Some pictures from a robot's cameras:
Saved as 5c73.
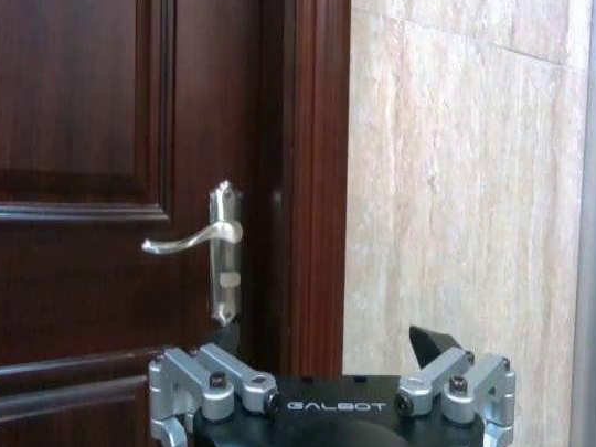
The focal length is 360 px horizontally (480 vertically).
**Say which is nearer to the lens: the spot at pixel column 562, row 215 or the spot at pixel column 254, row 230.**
the spot at pixel column 254, row 230

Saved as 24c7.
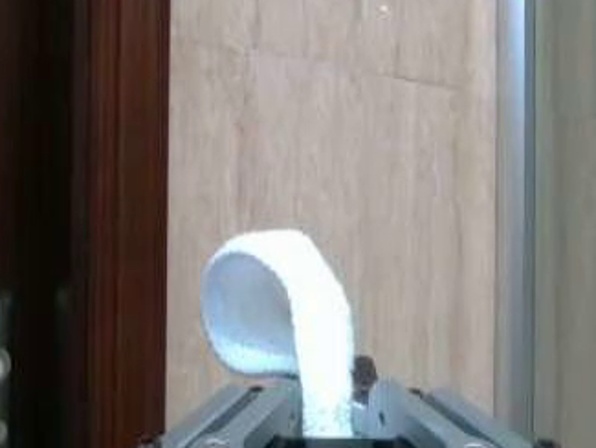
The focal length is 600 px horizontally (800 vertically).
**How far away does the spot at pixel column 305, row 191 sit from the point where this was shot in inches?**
24.8 inches

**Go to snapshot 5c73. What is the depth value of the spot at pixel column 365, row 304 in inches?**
18.9 inches

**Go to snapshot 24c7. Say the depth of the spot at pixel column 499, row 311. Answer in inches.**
32.4 inches

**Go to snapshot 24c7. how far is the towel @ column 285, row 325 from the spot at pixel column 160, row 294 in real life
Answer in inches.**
13.8 inches

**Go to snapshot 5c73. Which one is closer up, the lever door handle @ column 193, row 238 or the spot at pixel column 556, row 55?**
the lever door handle @ column 193, row 238

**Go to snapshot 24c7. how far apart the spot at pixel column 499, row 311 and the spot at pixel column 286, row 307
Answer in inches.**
27.7 inches

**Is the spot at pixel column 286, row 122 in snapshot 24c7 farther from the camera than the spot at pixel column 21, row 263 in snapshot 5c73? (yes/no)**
yes

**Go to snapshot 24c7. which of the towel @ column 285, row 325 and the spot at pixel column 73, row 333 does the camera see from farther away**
the spot at pixel column 73, row 333

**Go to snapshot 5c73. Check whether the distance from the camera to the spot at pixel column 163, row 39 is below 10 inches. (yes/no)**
no

